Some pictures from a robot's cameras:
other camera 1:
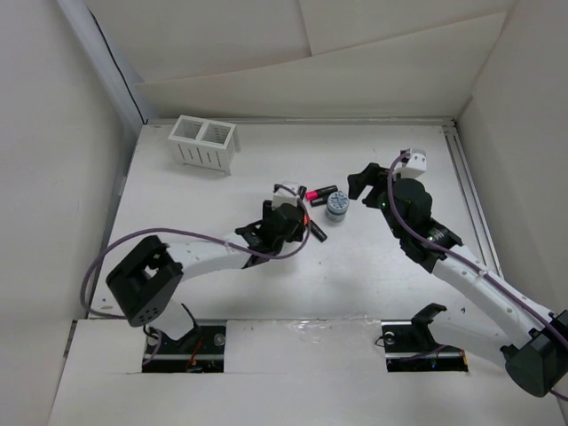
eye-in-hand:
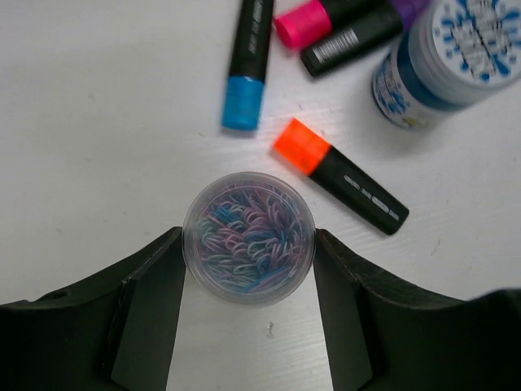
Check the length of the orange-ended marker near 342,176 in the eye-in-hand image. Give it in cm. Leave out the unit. 10.3
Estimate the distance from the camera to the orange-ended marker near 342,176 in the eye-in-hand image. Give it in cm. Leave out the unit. 21.2
